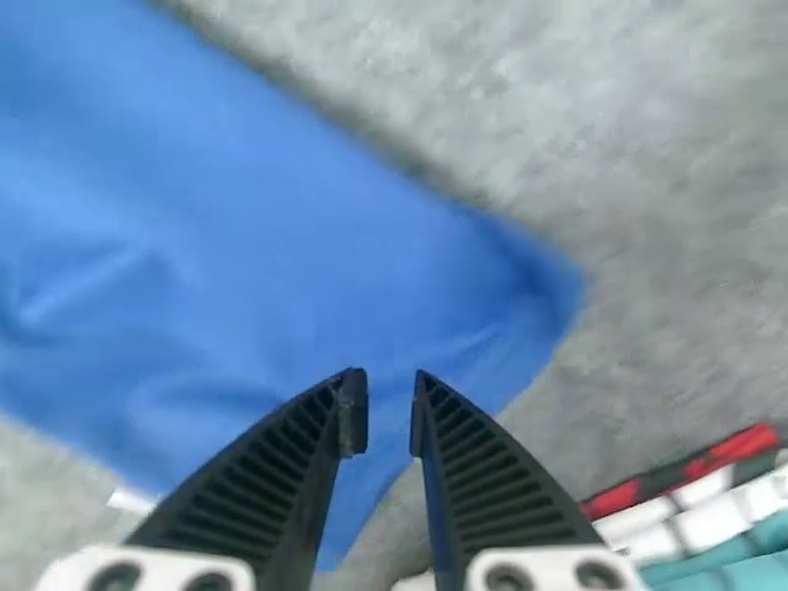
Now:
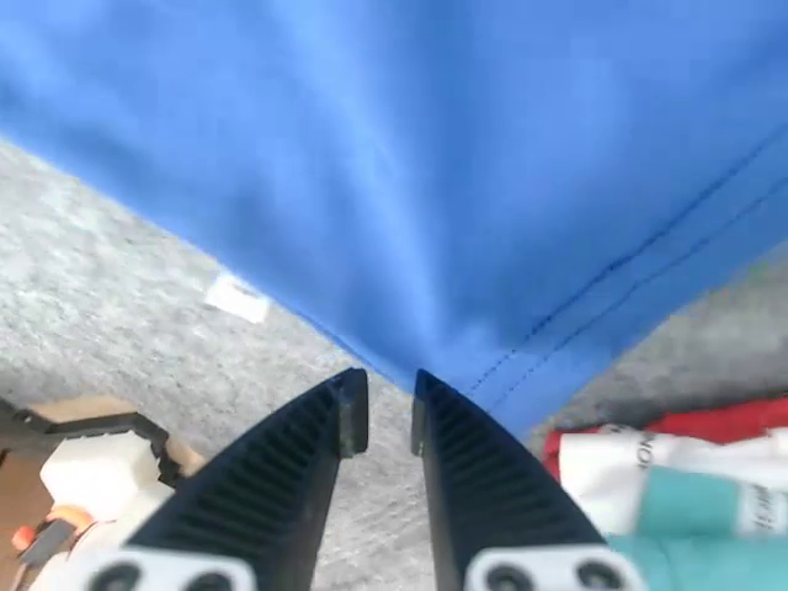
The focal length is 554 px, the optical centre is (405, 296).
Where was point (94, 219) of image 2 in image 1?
[7, 461]
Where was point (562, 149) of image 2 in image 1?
hidden
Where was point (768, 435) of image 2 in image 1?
hidden
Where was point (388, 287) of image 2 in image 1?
hidden
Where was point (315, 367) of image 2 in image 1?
hidden
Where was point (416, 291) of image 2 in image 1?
hidden
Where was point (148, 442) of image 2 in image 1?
out of view
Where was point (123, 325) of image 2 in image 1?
[14, 554]
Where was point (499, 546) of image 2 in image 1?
on the gripper
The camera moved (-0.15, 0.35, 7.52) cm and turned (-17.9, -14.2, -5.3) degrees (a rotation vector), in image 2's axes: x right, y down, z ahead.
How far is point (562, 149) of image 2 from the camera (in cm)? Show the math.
Same point in image 1: hidden, so can't triangulate
Estimated depth: about 11.9 cm
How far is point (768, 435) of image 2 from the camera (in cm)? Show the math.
Same point in image 1: hidden, so can't triangulate
Estimated depth: about 13.6 cm
